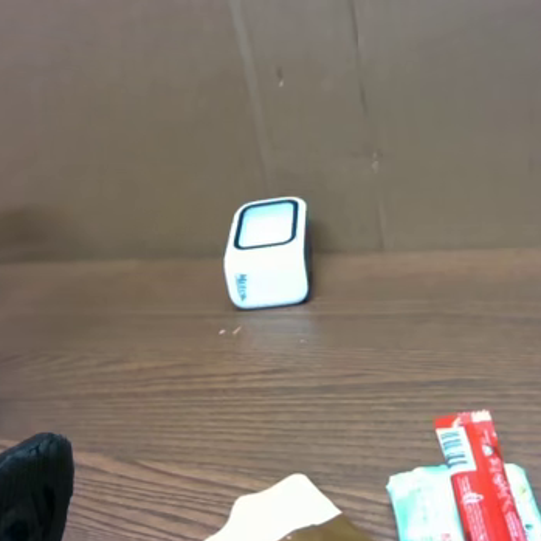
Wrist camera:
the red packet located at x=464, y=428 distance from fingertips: 218 millimeters.
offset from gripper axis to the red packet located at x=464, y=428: Right 84 millimeters; down 128 millimeters.
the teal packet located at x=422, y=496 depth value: 265 millimeters.
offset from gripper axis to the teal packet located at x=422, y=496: Right 55 millimeters; down 145 millimeters.
